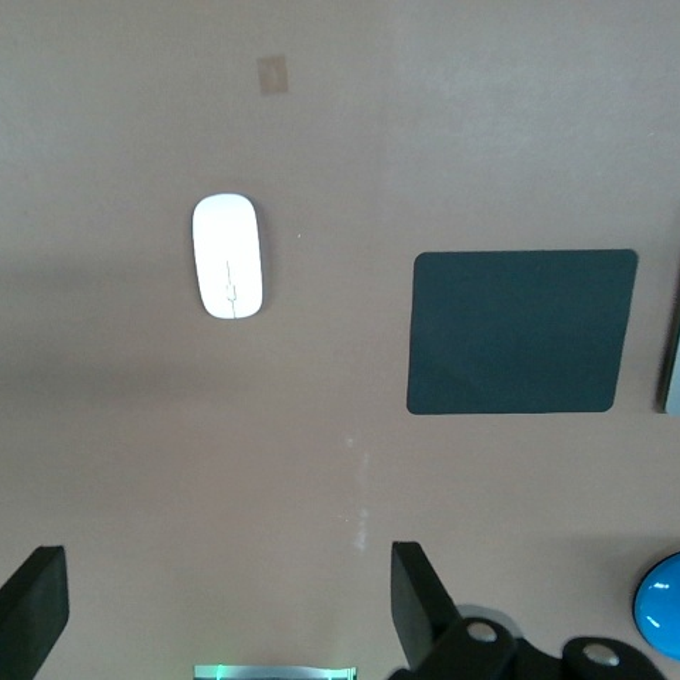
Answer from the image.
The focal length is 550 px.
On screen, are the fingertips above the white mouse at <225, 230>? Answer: No.
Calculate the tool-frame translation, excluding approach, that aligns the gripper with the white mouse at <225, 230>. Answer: Left 0.026 m; up 0.136 m.
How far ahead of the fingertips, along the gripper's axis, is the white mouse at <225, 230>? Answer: 0.335 m.
